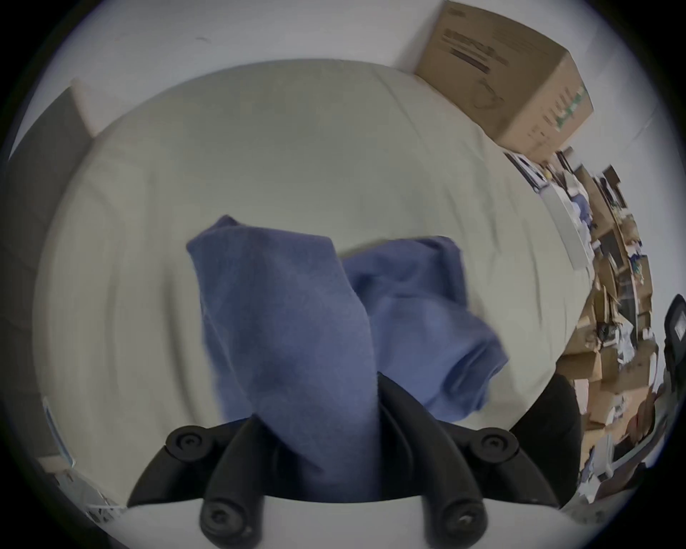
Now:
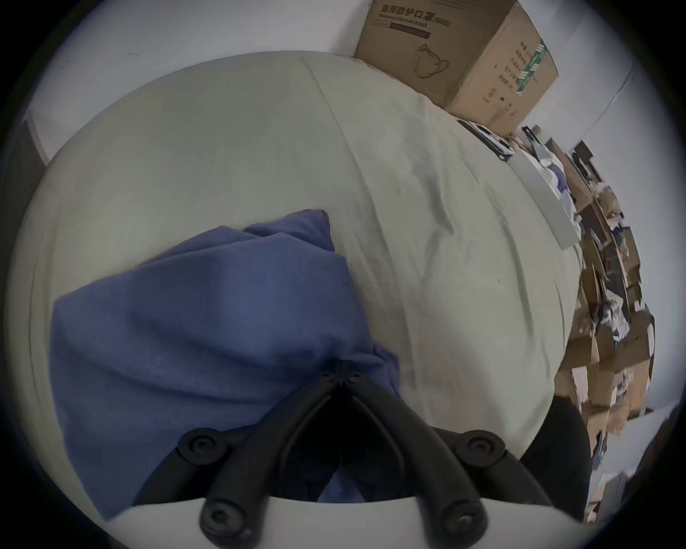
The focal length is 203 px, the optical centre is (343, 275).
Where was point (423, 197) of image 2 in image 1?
[487, 230]
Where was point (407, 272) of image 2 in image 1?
[480, 276]
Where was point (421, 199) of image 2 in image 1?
[486, 231]
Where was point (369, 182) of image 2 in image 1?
[460, 219]
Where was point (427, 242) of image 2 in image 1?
[488, 259]
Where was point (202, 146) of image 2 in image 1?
[349, 166]
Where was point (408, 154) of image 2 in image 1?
[477, 196]
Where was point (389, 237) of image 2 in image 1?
[472, 255]
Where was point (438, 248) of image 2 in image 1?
[493, 264]
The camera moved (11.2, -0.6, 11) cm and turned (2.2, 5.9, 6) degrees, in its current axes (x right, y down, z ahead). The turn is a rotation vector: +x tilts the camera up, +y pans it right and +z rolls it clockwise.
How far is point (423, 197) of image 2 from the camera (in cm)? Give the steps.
In image 1: (487, 230)
Lens distortion: too large to triangulate
Estimated depth ≈ 18.2 cm
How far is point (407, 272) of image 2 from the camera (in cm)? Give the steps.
In image 1: (480, 276)
Lens distortion: too large to triangulate
Estimated depth ≈ 14.3 cm
